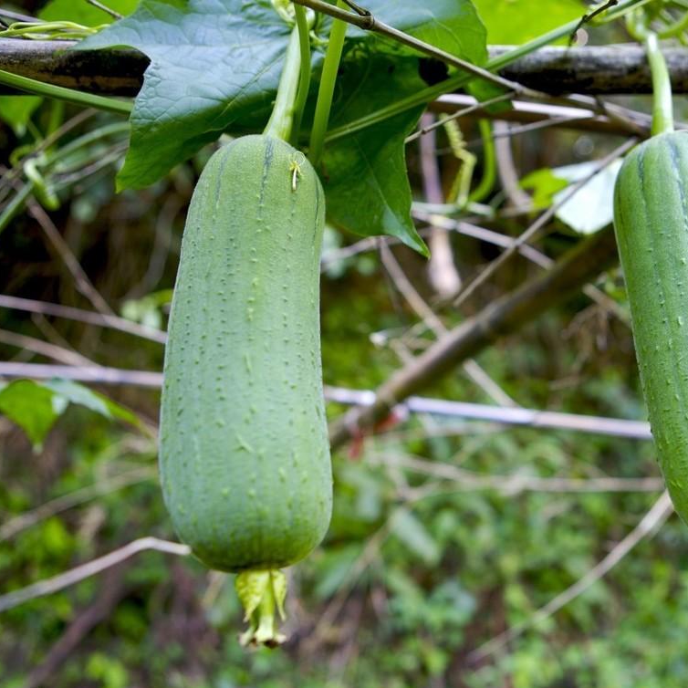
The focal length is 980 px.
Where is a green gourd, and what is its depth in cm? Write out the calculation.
Pixel: (247, 376)
Edges: (243, 639), (256, 135)
Size in pixels = √((256 − 243)² + (639 − 135)²) = 504 px
Real size ≈ 21.1 cm
Depth = focal length × real size ÷ size in pixels = 980 × 21.1 ÷ 504 = 41.0 cm
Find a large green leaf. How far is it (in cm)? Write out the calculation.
Pixel: (373, 152)
Edges: (369, 234), (378, 56)
Size in pixels = √((378 − 369)² + (234 − 56)²) = 178 px
Real size ≈ 9.7 cm
Depth = focal length × real size ÷ size in pixels = 980 × 9.7 ÷ 178 = 53.4 cm
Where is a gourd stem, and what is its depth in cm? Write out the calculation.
Pixel: (303, 71)
Edges: (295, 146), (306, 10)
Size in pixels = √((306 − 295)² + (146 − 10)²) = 136 px
Real size ≈ 6.6 cm
Depth = focal length × real size ÷ size in pixels = 980 × 6.6 ÷ 136 = 47.6 cm
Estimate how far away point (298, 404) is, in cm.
40.6
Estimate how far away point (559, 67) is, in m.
0.543
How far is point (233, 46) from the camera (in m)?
0.505
